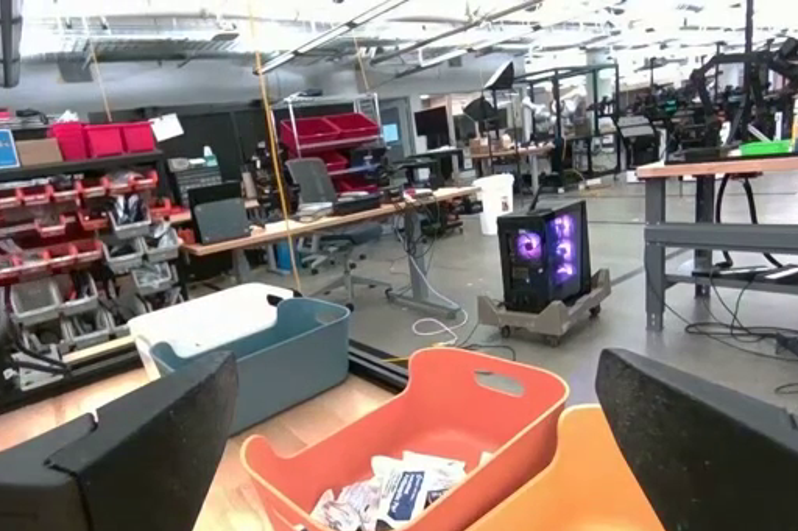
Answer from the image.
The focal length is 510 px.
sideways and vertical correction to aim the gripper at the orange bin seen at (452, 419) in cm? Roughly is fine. right 6 centimeters and down 21 centimeters
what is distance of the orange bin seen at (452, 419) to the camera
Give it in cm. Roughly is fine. 44 centimeters
